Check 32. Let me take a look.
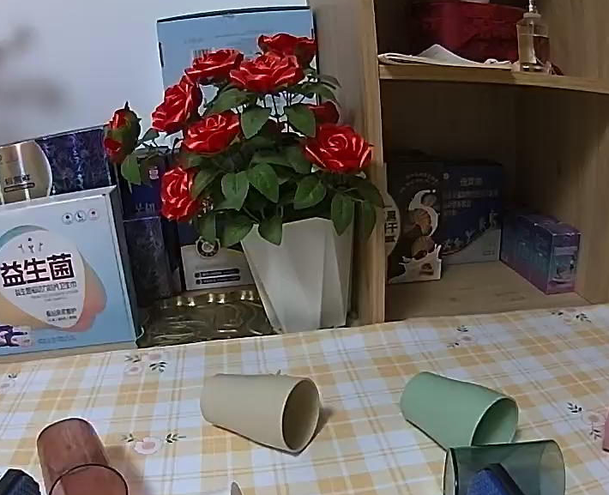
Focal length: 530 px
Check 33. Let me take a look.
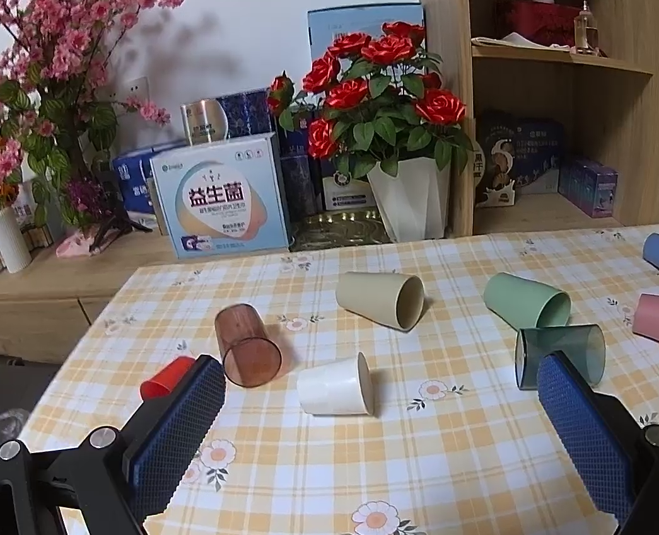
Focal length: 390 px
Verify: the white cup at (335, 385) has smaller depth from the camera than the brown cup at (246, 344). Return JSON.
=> {"estimate": true}
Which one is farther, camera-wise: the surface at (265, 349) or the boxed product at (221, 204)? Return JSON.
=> {"estimate": "boxed product at (221, 204)"}
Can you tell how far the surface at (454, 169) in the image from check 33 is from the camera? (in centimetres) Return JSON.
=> {"estimate_cm": 67.2}
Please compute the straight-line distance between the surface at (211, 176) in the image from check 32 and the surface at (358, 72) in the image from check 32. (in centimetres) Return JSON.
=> {"estimate_cm": 23.4}
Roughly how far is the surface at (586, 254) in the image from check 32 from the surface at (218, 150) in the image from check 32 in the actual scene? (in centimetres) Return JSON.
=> {"estimate_cm": 66.3}
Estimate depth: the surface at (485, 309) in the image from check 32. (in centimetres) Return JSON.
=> {"estimate_cm": 84.0}
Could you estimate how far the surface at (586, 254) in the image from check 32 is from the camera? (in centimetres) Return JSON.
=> {"estimate_cm": 84.7}
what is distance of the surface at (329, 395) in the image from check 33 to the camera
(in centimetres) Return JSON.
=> {"estimate_cm": 36.5}
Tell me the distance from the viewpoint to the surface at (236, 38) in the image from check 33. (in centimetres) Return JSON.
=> {"estimate_cm": 87.2}
